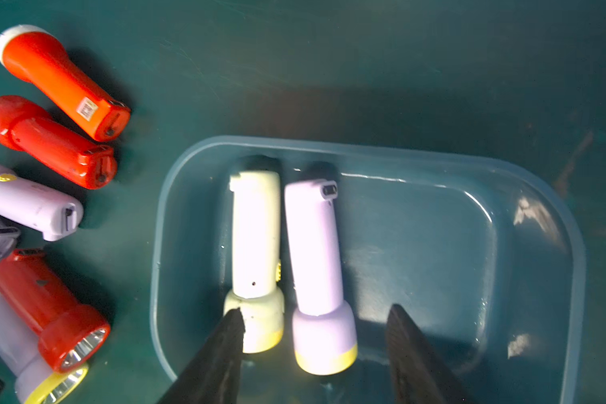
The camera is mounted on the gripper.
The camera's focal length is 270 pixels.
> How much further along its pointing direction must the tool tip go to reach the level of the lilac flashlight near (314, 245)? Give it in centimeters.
~9 cm.
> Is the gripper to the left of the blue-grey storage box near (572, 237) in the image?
Yes.
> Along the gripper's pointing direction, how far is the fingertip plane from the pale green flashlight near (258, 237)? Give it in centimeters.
~10 cm.
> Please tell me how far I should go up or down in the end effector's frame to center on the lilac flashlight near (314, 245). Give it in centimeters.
Down 4 cm.
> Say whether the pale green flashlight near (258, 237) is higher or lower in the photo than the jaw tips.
Higher.
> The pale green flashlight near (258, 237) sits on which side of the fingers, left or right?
Left.
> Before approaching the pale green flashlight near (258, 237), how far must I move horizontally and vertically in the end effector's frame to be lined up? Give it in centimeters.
Left 4 cm, down 4 cm.
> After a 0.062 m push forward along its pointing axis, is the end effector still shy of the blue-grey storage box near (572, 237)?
No.
